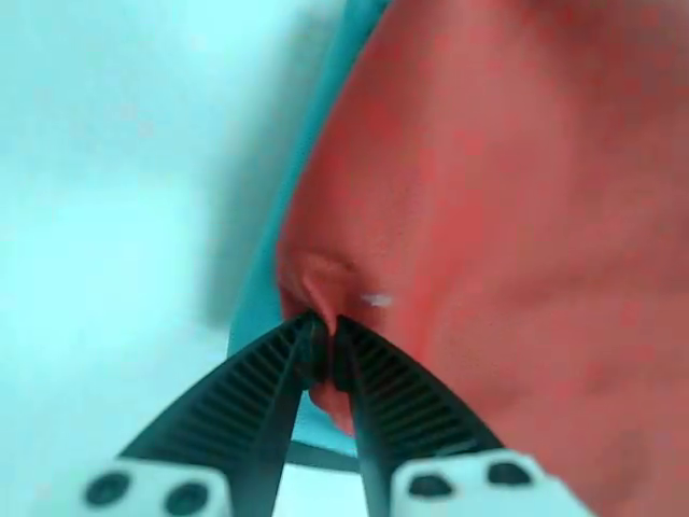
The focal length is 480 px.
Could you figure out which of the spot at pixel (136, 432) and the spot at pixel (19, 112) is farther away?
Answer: Between the spot at pixel (19, 112) and the spot at pixel (136, 432), the one that lies farther from the camera is the spot at pixel (136, 432).
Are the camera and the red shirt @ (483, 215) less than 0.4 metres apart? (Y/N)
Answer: Y
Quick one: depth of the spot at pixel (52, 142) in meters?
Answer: The spot at pixel (52, 142) lies at roughly 0.159 metres from the camera.
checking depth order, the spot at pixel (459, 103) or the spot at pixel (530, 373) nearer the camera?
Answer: Looking at the spot at pixel (459, 103) and the spot at pixel (530, 373), the camera sits closer to the spot at pixel (459, 103).
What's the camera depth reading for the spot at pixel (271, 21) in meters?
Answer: The depth at the spot at pixel (271, 21) is 0.160 metres.
